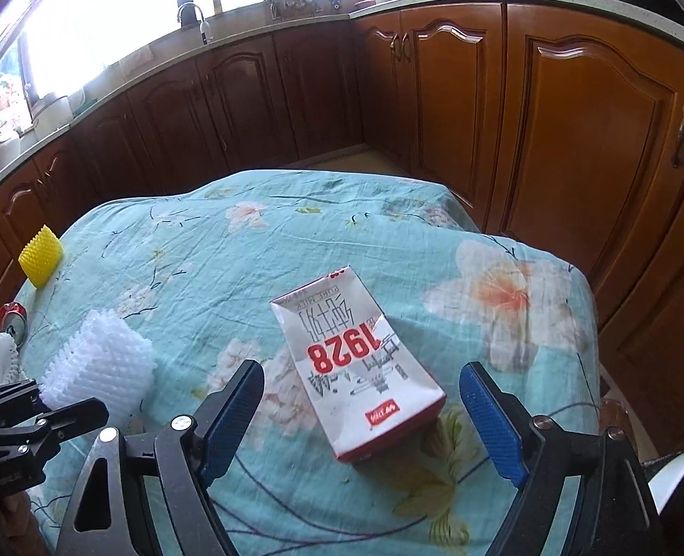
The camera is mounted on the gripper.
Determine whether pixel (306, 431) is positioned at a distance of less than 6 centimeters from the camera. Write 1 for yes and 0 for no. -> 0
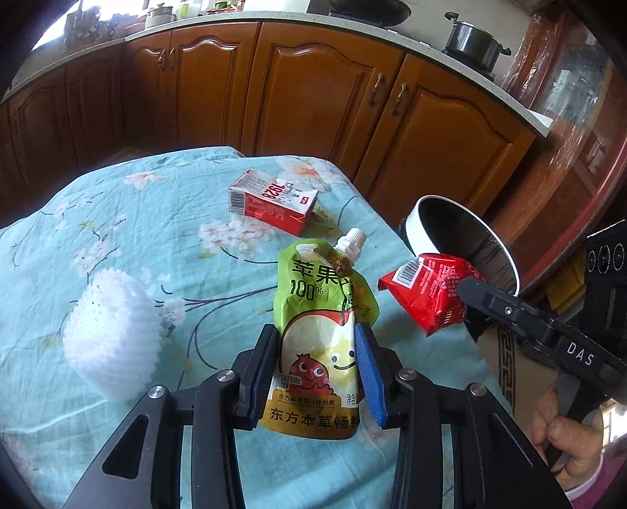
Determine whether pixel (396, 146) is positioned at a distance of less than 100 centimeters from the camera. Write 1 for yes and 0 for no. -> 1
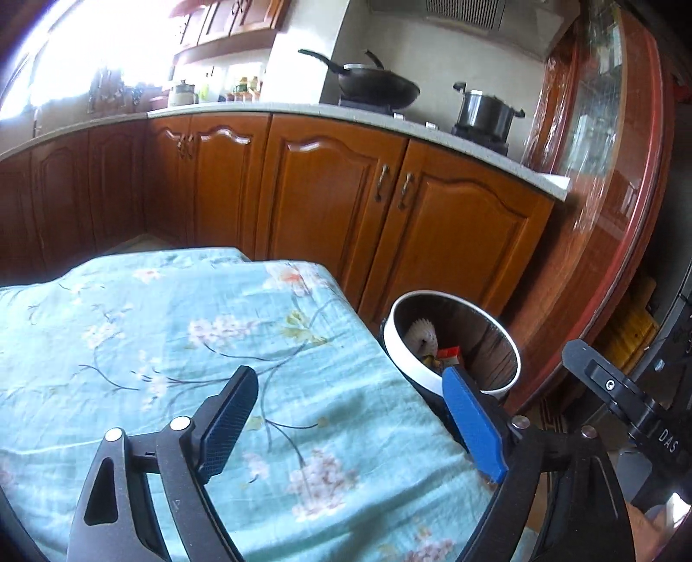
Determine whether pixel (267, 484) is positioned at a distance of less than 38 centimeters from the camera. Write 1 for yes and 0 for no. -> 1
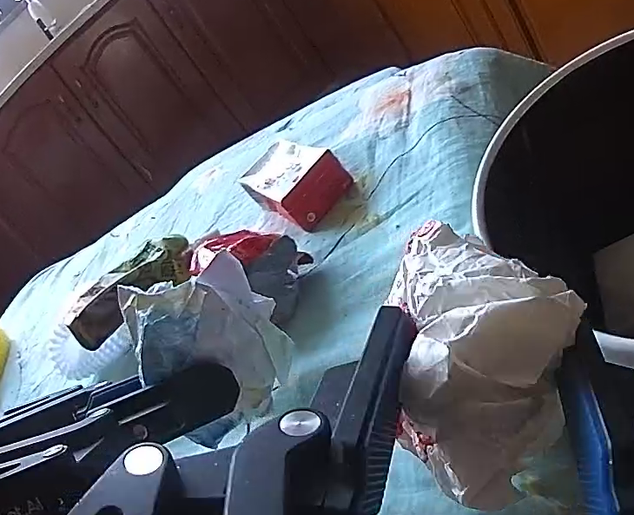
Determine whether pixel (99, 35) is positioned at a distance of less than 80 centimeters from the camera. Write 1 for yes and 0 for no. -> 0
